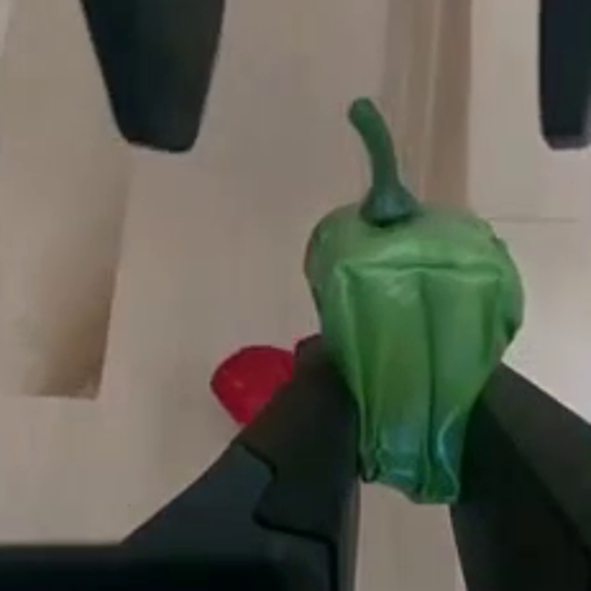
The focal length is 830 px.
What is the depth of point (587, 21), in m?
0.076
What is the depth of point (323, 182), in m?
0.224
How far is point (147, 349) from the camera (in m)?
0.217
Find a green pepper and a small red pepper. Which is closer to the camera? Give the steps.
Green pepper: at (410, 267), depth ≈ 8.4 cm
Small red pepper: at (249, 377), depth ≈ 19.1 cm
Compare the depths: 8.4 < 19.1
Answer: green pepper
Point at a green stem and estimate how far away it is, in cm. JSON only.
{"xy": [392, 205], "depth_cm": 9.1}
